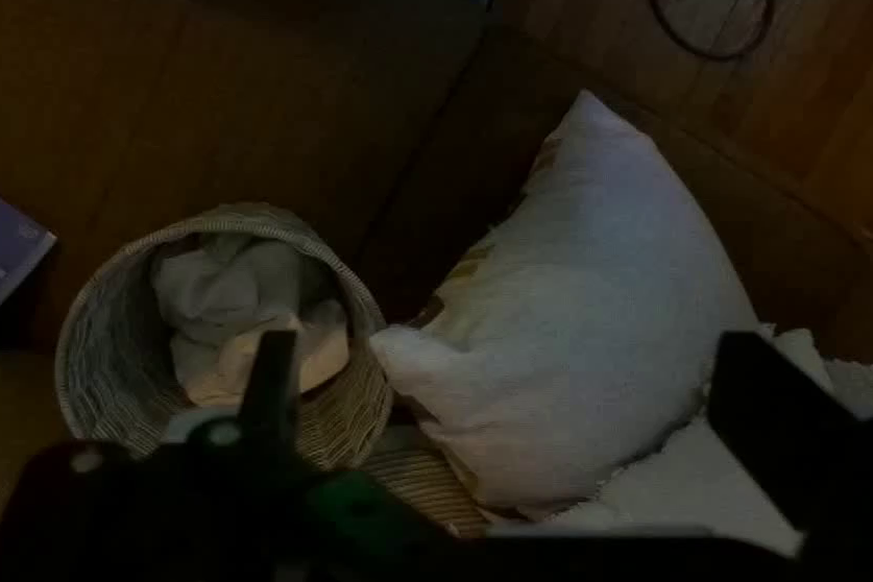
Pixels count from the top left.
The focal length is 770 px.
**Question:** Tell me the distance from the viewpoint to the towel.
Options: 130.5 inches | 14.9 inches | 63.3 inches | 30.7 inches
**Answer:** 30.7 inches

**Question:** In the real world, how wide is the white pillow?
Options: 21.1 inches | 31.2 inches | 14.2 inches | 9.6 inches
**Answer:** 9.6 inches

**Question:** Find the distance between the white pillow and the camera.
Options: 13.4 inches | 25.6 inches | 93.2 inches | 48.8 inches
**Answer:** 25.6 inches

